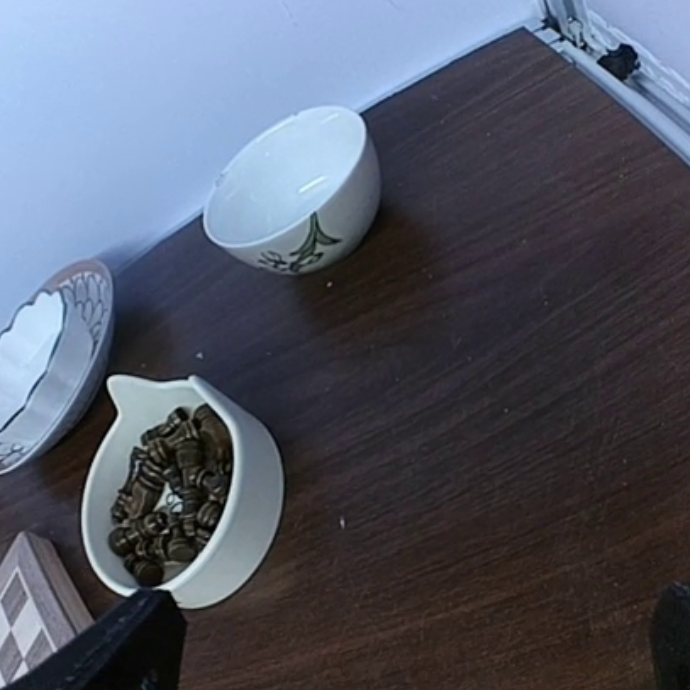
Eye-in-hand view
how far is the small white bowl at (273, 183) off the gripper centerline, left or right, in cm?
9.3 centimetres left

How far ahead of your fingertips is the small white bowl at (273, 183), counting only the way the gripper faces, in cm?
31.6 centimetres

